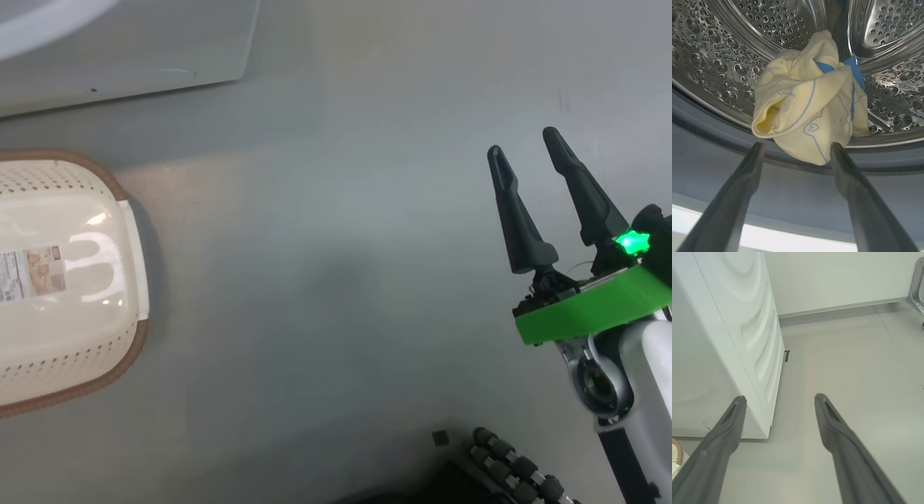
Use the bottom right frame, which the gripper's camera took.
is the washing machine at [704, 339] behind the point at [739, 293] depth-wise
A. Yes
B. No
B.

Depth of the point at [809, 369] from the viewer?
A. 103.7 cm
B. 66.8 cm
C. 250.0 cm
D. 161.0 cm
B.

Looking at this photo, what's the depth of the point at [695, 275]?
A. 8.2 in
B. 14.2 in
A.

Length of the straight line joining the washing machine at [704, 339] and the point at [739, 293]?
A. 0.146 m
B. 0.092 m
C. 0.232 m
A.

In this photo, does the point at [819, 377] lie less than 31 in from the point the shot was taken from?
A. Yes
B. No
A.

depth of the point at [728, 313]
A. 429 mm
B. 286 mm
B.

